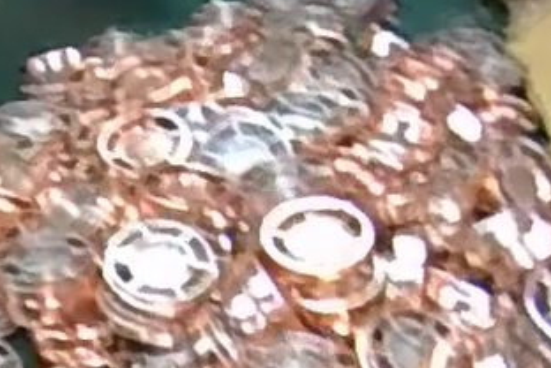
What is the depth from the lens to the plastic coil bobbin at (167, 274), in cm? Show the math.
Edge pixels: (100, 269), (220, 269)
Physical span parallel to the image plane ≈ 4.4 cm
Span in pixels = 220 - 100 = 120 px
Focal length ≈ 1210 px
Depth = focal length · physical span / span in pixels = 1210 · 4.4 / 120 = 44.4 cm
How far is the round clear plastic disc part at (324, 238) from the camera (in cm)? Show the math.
Edge pixels: (258, 238), (376, 238)
Physical span parallel to the image plane ≈ 4.3 cm
Span in pixels = 376 - 258 = 118 px
Depth = focal length · physical span / span in pixels = 1210 · 4.3 / 118 = 44.1 cm
